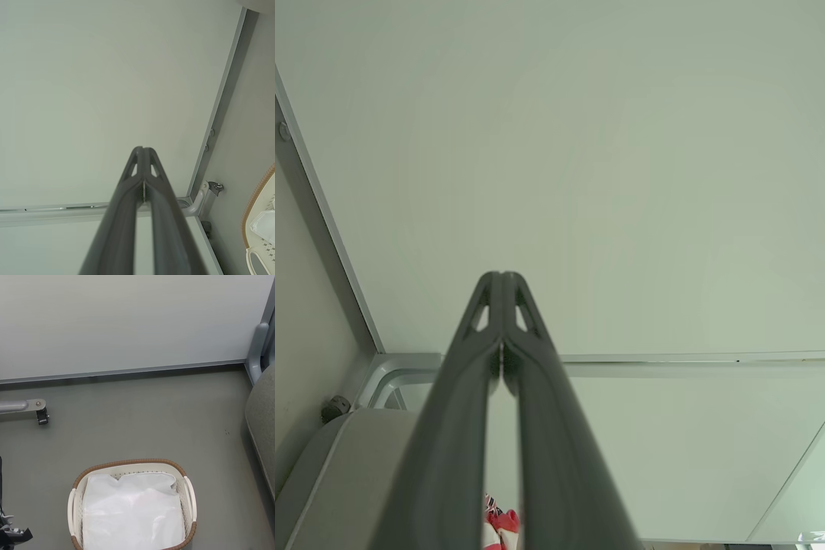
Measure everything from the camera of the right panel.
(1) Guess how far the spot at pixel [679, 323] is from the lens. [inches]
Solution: About 33.1 inches
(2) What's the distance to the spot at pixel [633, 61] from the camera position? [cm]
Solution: About 55.2 centimetres
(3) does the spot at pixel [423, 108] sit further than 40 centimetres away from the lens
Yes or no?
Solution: Yes
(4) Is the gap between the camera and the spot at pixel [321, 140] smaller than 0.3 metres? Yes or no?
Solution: No
